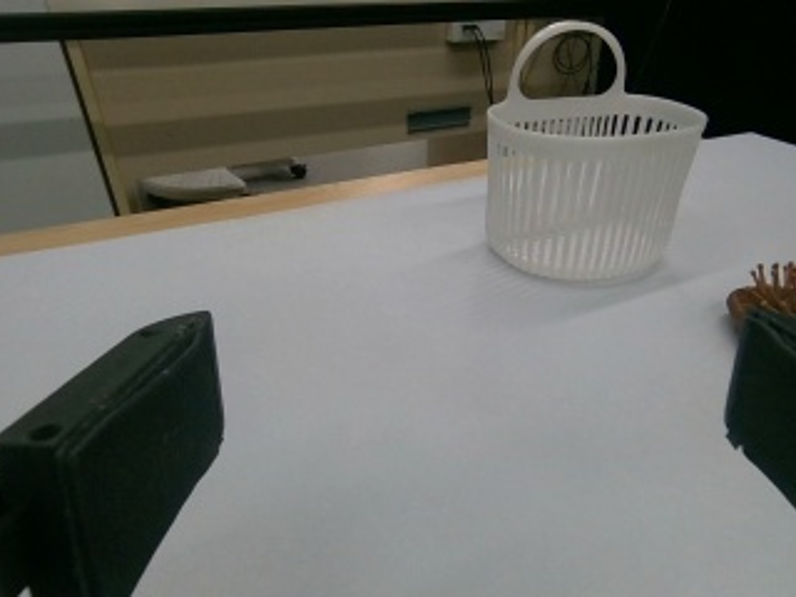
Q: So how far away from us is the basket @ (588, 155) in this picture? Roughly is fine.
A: The distance from the camera to the basket @ (588, 155) is 29 cm.
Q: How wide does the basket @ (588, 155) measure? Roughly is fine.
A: The breadth of the basket @ (588, 155) is about 12 cm.
